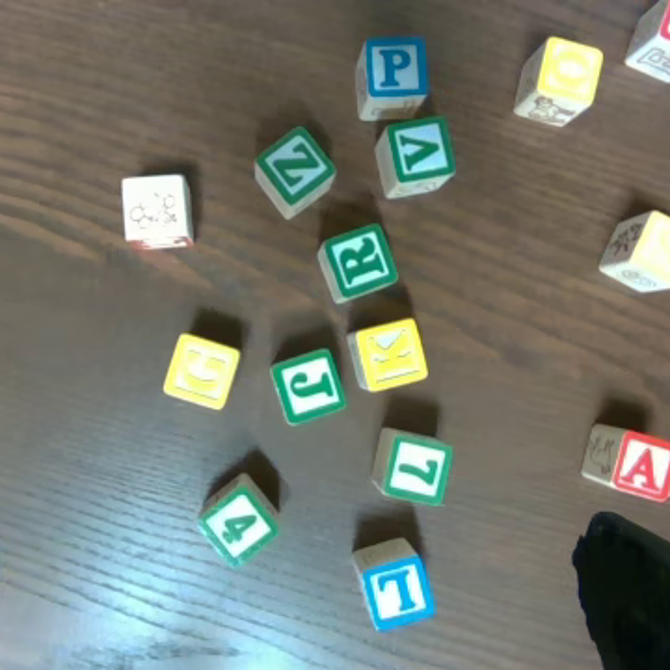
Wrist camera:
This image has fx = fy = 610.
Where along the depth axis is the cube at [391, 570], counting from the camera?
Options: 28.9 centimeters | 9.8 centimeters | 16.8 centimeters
28.9 centimeters
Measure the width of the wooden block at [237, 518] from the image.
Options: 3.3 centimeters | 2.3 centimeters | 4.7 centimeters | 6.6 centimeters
3.3 centimeters
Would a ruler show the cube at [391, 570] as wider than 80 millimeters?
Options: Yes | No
No
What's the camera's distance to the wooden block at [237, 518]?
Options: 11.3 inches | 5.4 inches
11.3 inches
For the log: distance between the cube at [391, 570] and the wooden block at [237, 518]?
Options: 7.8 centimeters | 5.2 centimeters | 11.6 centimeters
7.8 centimeters
